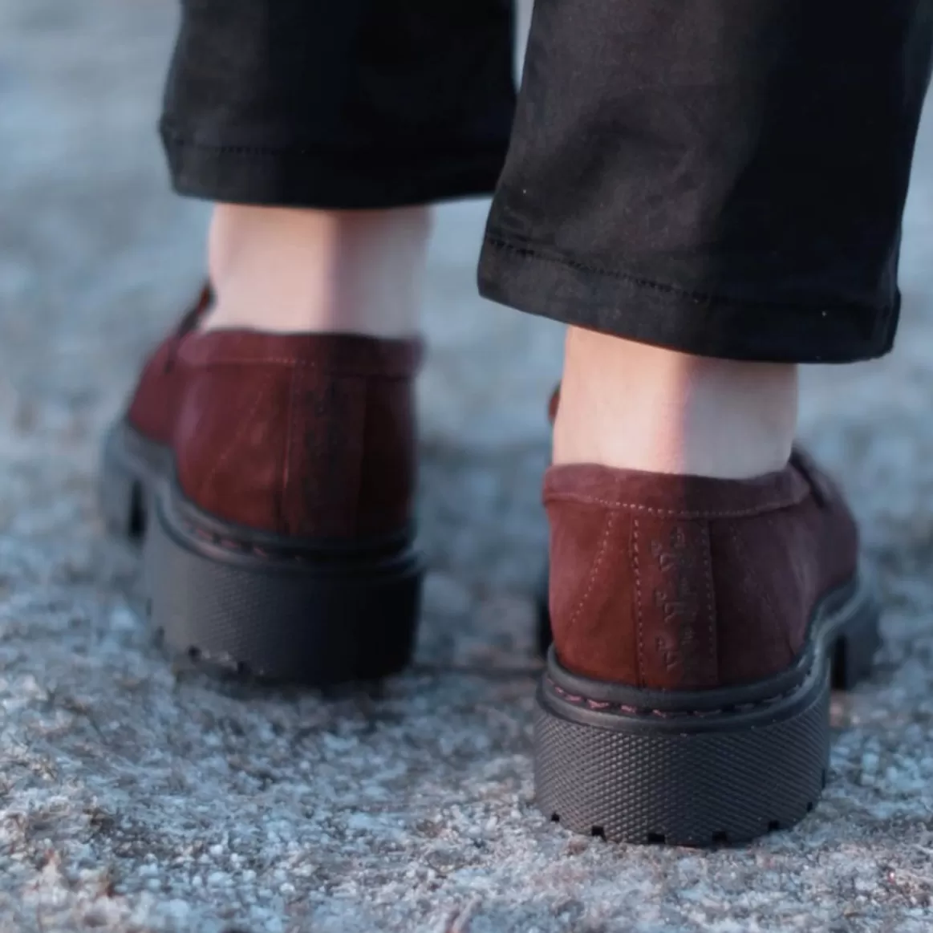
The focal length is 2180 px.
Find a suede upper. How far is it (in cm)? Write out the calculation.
Position in the image: (692, 571)
Edge pixels: (553, 588), (854, 554)
Size in the image = sqrt((854 - 553)^2 + (588 - 554)^2) = 303 px
Physical size ≈ 8.0 cm
Depth = focal length * physical size / size in the image = 2180 * 8.0 / 303 = 57.6 cm
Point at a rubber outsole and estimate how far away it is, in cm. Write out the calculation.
Position in the image: (699, 748)
Edge pixels: (537, 801), (868, 670)
Size in the image = sqrt((868 - 537)^2 + (801 - 670)^2) = 356 px
Physical size ≈ 9.4 cm
Depth = focal length * physical size / size in the image = 2180 * 9.4 / 356 = 57.6 cm
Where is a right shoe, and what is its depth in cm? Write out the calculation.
Position in the image: (694, 651)
Edge pixels: (644, 841), (742, 480)
Size in the image = sqrt((742 - 644)^2 + (841 - 480)^2) = 374 px
Physical size ≈ 9.9 cm
Depth = focal length * physical size / size in the image = 2180 * 9.9 / 374 = 57.7 cm
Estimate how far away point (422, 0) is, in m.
0.631
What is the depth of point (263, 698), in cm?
66.6
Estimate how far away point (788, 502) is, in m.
0.597
